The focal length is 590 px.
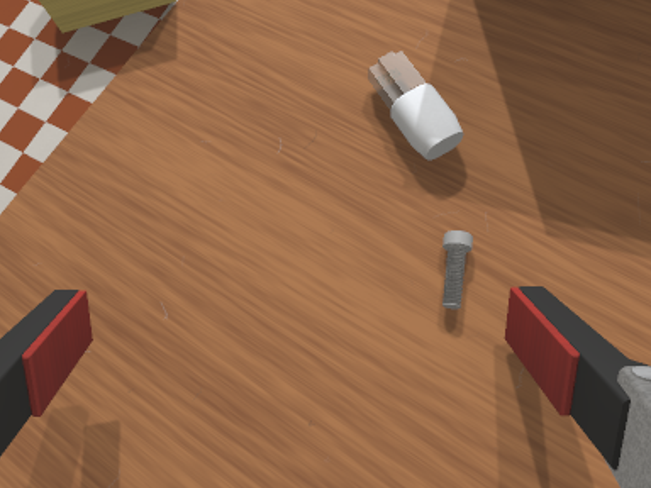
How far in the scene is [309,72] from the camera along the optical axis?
194 millimetres

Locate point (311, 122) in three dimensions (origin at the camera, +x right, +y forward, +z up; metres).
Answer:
(-0.005, 0.188, 0.039)

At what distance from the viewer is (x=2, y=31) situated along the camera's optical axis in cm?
21.4

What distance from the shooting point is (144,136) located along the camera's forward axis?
0.19 m

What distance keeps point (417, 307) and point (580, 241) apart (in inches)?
1.90

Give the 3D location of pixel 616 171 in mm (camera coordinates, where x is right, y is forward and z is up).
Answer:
(82, 174, 20)

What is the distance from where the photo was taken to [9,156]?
0.19 meters

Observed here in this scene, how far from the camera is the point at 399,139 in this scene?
0.18 m

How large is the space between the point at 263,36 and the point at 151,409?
127 mm

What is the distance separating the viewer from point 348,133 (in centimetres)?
18.5

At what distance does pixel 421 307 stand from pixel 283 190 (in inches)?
2.12

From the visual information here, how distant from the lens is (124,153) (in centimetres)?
18.9

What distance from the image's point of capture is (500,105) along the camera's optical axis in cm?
18.4

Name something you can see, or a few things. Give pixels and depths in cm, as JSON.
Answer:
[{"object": "bolt", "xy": [455, 266], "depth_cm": 16.2}, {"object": "plug", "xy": [416, 105], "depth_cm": 17.3}]

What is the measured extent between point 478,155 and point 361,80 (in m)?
0.04
